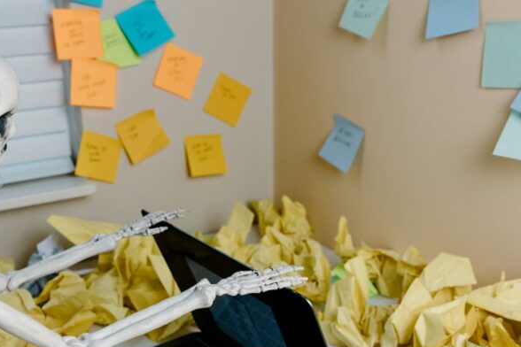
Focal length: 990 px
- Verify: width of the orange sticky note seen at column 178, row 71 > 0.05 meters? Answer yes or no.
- yes
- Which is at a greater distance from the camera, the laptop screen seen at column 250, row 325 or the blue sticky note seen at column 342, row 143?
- Farther: the blue sticky note
